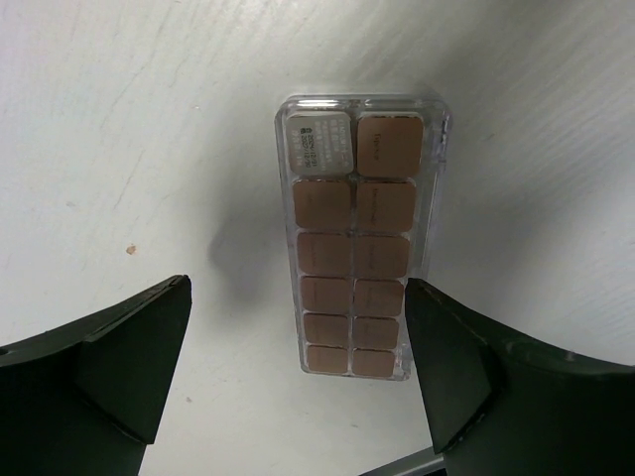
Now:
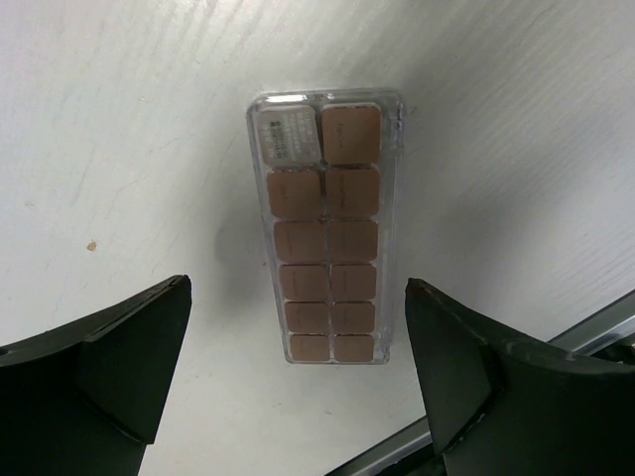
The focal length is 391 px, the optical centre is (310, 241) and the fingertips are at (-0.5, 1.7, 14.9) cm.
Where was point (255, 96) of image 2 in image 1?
[285, 99]
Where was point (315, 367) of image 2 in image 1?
[333, 378]
